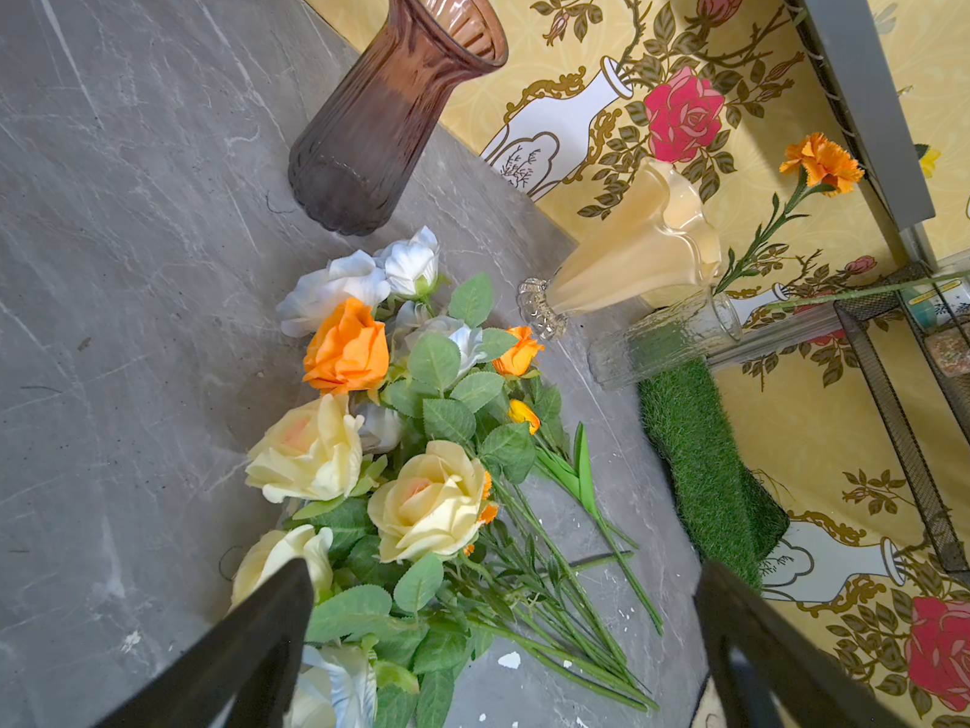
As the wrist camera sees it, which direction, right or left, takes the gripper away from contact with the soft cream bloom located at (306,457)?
Right
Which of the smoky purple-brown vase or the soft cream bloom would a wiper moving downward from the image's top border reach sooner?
The smoky purple-brown vase
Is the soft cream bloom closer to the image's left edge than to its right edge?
Yes
